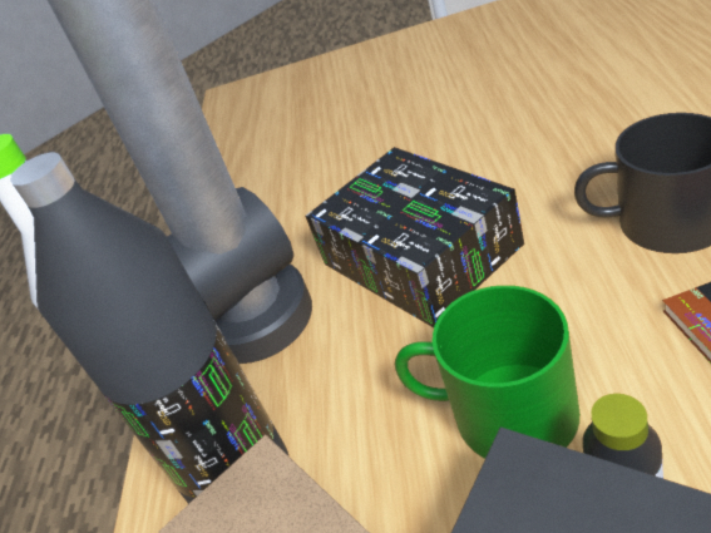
### distance from camera to the mug at (502, 353)?
Roughly 57.6 cm.

### For this image, determine the depth of the bottle at (139, 329).
Roughly 41.5 cm.

### Can you tell me whether the spot at (159, 502) or the spot at (620, 4) is closer to the camera?
The spot at (159, 502).

### So how far away from us is the box at (418, 231) in this picture?
Roughly 63.6 cm.

### Guess how far the spot at (248, 292) is from the lens.
Roughly 64.3 cm.

### Find the distance between the spot at (197, 442) and the camera.
Roughly 48.2 cm.

### Under 30 cm from the camera, the spot at (253, 517)? Yes or no?
No.

### What's the distance from my viewpoint to the spot at (543, 470)?
Roughly 42.2 cm.

